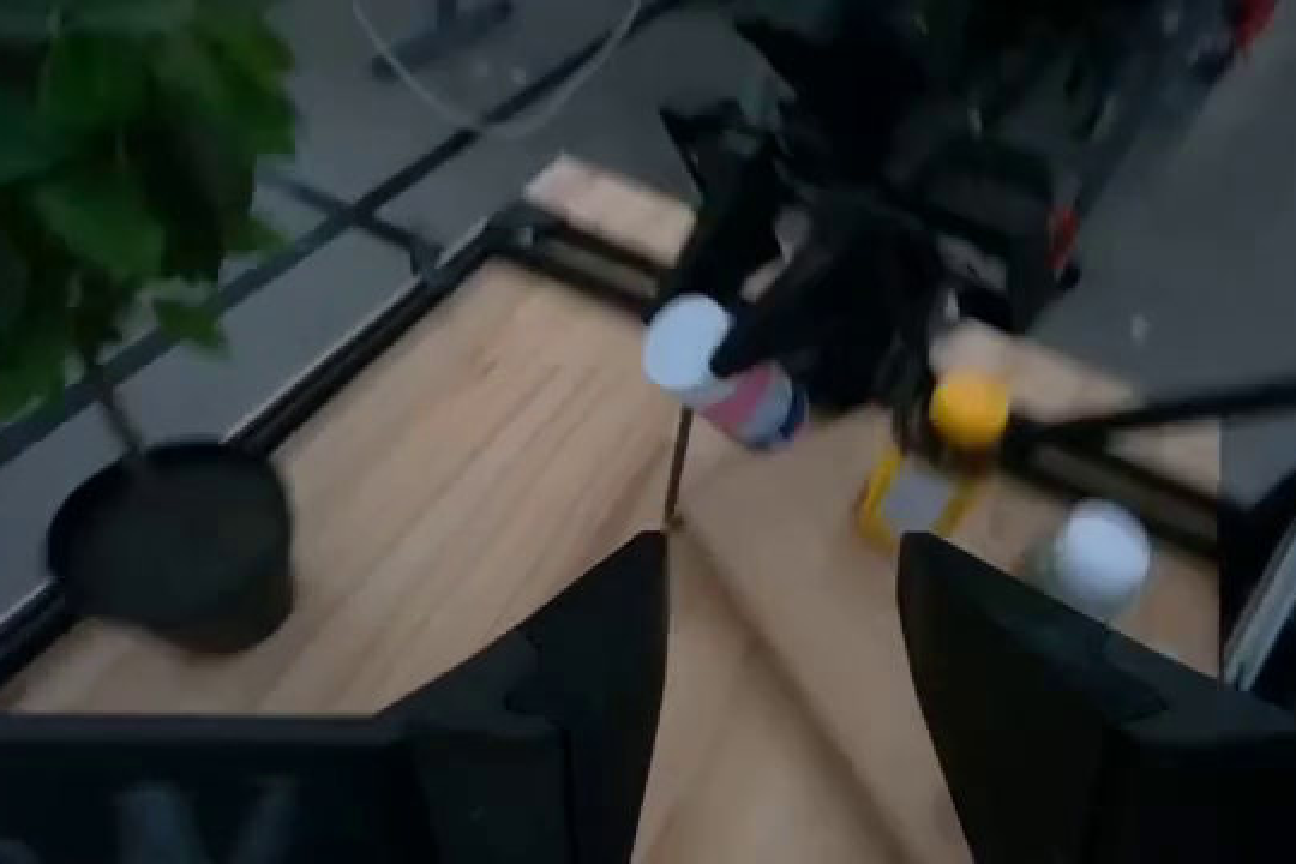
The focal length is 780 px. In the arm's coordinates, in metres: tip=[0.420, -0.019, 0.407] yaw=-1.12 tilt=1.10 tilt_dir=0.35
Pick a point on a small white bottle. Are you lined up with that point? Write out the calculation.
Small white bottle: at (1088, 565)
Spot straight below the gripper: below the picture
Offset right in the picture ~ 0.246 m
Offset up in the picture ~ 0.187 m
Picture right, in the arm's axes = (cos(yaw), sin(yaw)) = (cos(-1.12), sin(-1.12)) = (0.436, -0.900)
Picture up, in the arm's axes = (-sin(yaw), cos(yaw)) = (0.900, 0.436)
Move = offset right * picture right + offset up * picture up = 0.246 * (0.436, -0.900) + 0.187 * (0.900, 0.436) = (0.276, -0.140) m
Target = tip + move = (0.420, -0.019) + (0.276, -0.140) = (0.696, -0.159) m
Distance to move = sqrt(0.276**2 + (-0.140)**2) = 0.309 m
Lined up (within 0.02 m)? 0.309 >= 0.02, so no
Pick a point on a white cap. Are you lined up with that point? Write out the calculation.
White cap: at (687, 327)
Spot straight below the gripper: below the picture
Offset right in the picture ~ -0.006 m
Offset up in the picture ~ 0.167 m
Picture right, in the arm's axes = (cos(yaw), sin(yaw)) = (cos(-1.12), sin(-1.12)) = (0.436, -0.900)
Picture up, in the arm's axes = (-sin(yaw), cos(yaw)) = (0.900, 0.436)
Move = offset right * picture right + offset up * picture up = -0.006 * (0.436, -0.900) + 0.167 * (0.900, 0.436) = (0.148, 0.078) m
Target = tip + move = (0.420, -0.019) + (0.148, 0.078) = (0.568, 0.059) m
Distance to move = sqrt(0.148**2 + 0.078**2) = 0.167 m
Lined up (within 0.02 m)? 0.167 >= 0.02, so no
